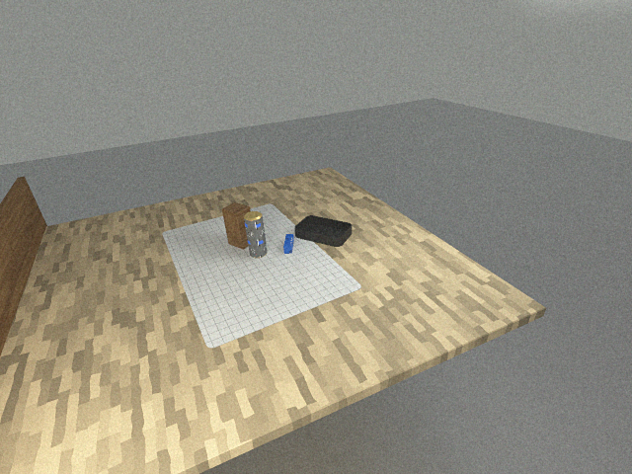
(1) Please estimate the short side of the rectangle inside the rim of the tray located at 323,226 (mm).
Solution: 100
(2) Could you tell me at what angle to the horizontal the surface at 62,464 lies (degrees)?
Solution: 0
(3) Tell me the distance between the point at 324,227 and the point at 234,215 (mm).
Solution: 307
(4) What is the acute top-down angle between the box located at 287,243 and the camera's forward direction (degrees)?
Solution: 3
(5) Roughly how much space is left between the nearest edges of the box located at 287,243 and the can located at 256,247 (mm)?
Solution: 52
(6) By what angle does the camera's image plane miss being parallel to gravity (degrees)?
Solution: 30
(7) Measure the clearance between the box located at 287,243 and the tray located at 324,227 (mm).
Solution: 20
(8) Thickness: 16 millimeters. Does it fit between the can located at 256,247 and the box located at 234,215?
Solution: yes
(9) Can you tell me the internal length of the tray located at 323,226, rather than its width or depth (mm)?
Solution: 161
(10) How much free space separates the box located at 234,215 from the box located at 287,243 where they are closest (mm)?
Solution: 101
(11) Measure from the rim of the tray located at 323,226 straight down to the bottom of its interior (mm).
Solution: 29
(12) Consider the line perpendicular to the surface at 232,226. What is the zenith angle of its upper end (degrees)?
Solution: 90
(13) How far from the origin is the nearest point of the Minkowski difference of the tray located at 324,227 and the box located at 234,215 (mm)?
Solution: 130
